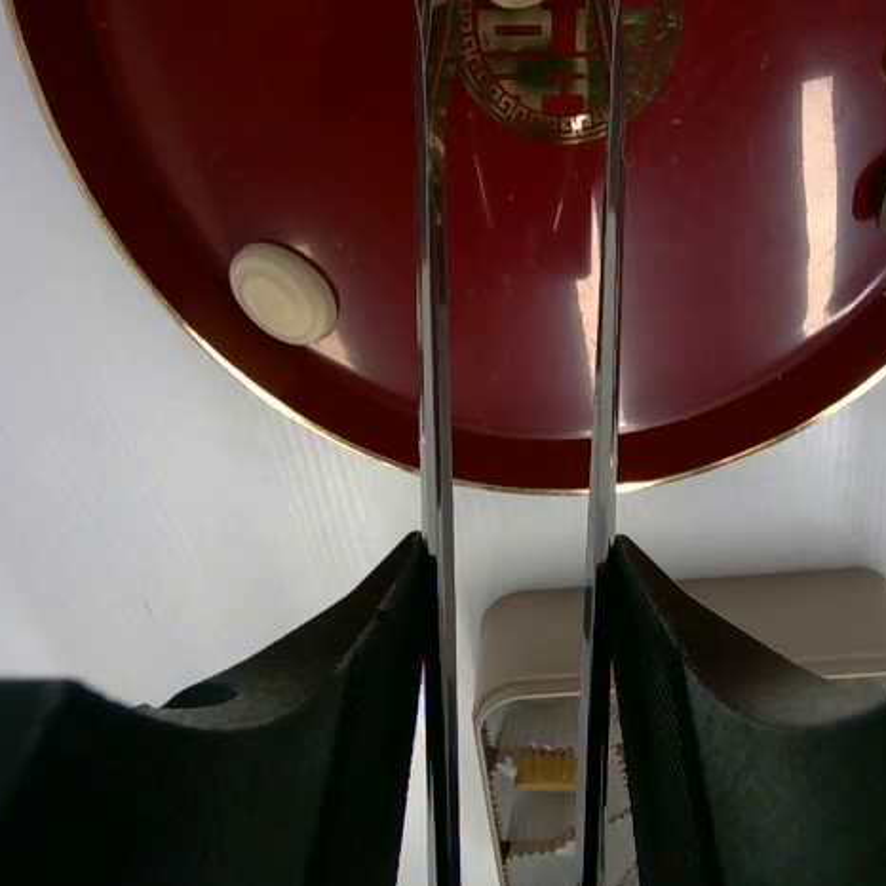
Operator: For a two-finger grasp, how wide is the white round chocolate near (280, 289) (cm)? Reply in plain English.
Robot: To grasp the white round chocolate near (280, 289), the gripper must open about 2.7 centimeters.
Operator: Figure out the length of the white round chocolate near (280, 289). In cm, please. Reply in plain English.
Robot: The length of the white round chocolate near (280, 289) is about 3.8 centimeters.
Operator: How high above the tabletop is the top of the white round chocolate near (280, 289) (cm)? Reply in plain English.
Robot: The top of the white round chocolate near (280, 289) is 1.7 centimeters above the tabletop.
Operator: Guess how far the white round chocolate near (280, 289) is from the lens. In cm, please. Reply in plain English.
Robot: The white round chocolate near (280, 289) appears at a camera distance of 24.5 centimeters.
